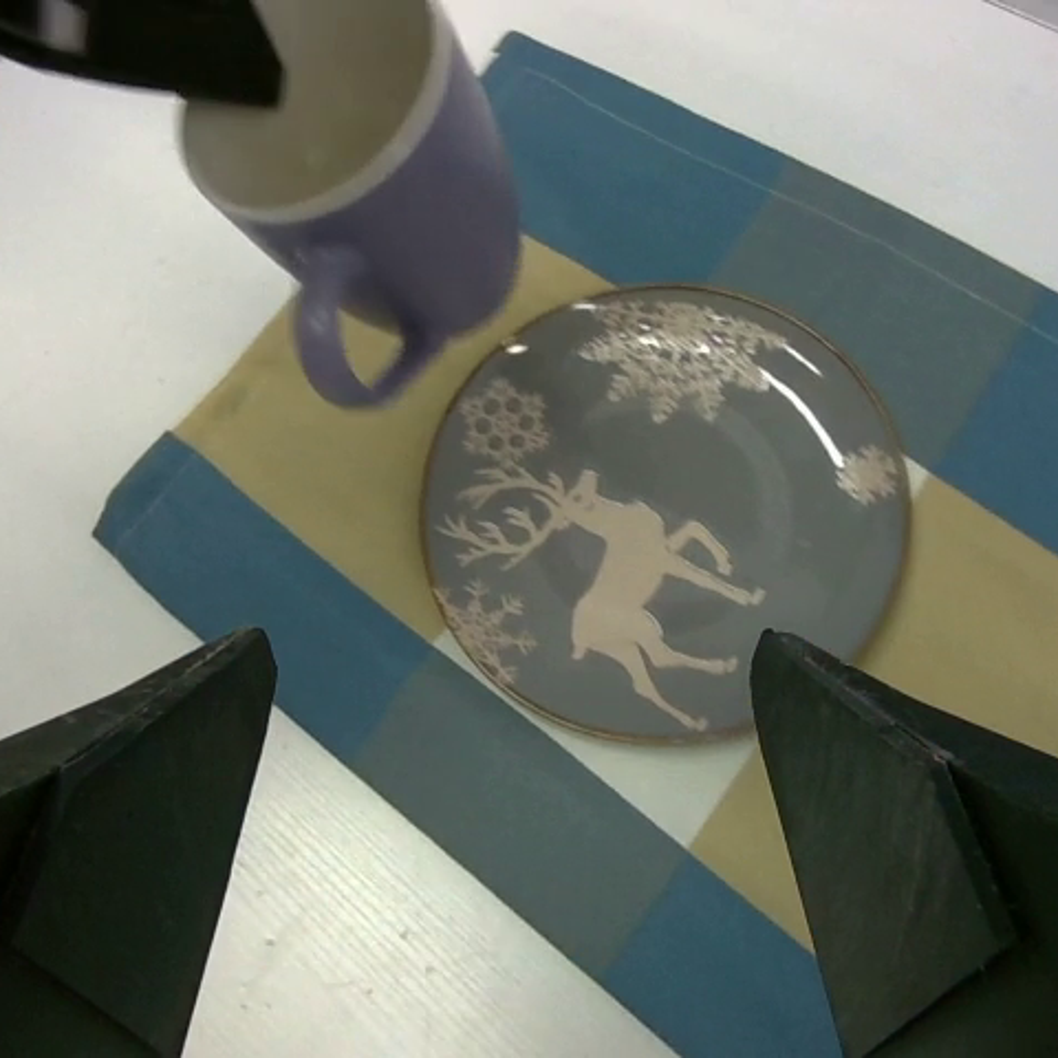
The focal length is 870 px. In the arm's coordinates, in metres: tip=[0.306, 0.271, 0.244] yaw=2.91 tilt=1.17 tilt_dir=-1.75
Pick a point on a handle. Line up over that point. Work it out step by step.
Handle: at (333, 265)
Going straight down, the gripper lands at: (588, 743)
Error right in the picture ≈ -0.053 m
Error up in the picture ≈ 0.112 m
Picture right, in the arm's axes = (cos(yaw), sin(yaw)) = (cos(2.91), sin(2.91)) = (-0.973, 0.230)
Picture up, in the arm's axes = (-sin(yaw), cos(yaw)) = (-0.230, -0.973)
Move = error right × picture right + error up × picture up = -0.053 × (-0.973, 0.230) + 0.112 × (-0.230, -0.973) = (0.026, -0.121) m
New position = tip + move = (0.306, 0.271) + (0.026, -0.121) = (0.332, 0.150) m
Length of the move = √(0.026² + (-0.121)²) = 0.124 m
Lined up to begin with (within 0.02 m)? 0.124 ≥ 0.02, so no
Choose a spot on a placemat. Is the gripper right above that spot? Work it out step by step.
Placemat: at (1054, 616)
Going straight down, the gripper lands at: (588, 743)
Error right in the picture ≈ 0.195 m
Error up in the picture ≈ 0.048 m
Picture right, in the arm's axes = (cos(yaw), sin(yaw)) = (cos(2.91), sin(2.91)) = (-0.973, 0.230)
Picture up, in the arm's axes = (-sin(yaw), cos(yaw)) = (-0.230, -0.973)
Move = error right × picture right + error up × picture up = 0.195 × (-0.973, 0.230) + 0.048 × (-0.230, -0.973) = (-0.201, -0.002) m
New position = tip + move = (0.306, 0.271) + (-0.201, -0.002) = (0.105, 0.269) m
Length of the move = √((-0.201)² + (-0.002)²) = 0.201 m
Lined up (within 0.02 m)? 0.201 ≥ 0.02, so no
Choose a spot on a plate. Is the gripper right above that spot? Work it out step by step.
Plate: at (668, 474)
Going straight down, the gripper lands at: (588, 743)
Error right in the picture ≈ 0.040 m
Error up in the picture ≈ 0.118 m
Picture right, in the arm's axes = (cos(yaw), sin(yaw)) = (cos(2.91), sin(2.91)) = (-0.973, 0.230)
Picture up, in the arm's axes = (-sin(yaw), cos(yaw)) = (-0.230, -0.973)
Move = error right × picture right + error up × picture up = 0.040 × (-0.973, 0.230) + 0.118 × (-0.230, -0.973) = (-0.066, -0.106) m
New position = tip + move = (0.306, 0.271) + (-0.066, -0.106) = (0.240, 0.165) m
Length of the move = √((-0.066)² + (-0.106)²) = 0.125 m
Lined up (within 0.02 m)? 0.125 ≥ 0.02, so no
